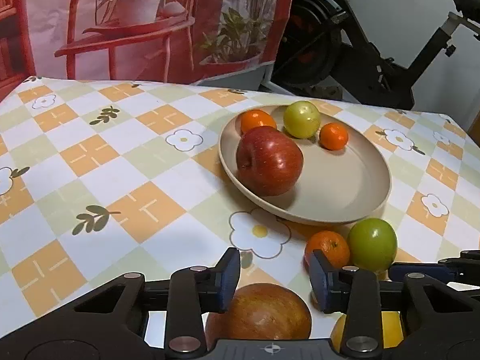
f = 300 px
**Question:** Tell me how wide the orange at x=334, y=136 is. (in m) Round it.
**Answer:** 0.04 m, roughly.

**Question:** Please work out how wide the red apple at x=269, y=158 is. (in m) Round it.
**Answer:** Somewhere near 0.06 m.

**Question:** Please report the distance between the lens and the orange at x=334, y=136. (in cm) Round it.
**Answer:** Depth: 37 cm.

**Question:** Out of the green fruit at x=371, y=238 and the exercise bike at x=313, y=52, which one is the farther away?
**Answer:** The farther one is the exercise bike.

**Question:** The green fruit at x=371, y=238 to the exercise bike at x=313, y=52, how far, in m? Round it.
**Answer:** approx 1.25 m

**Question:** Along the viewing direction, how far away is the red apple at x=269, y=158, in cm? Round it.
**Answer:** It's roughly 27 cm from the lens.

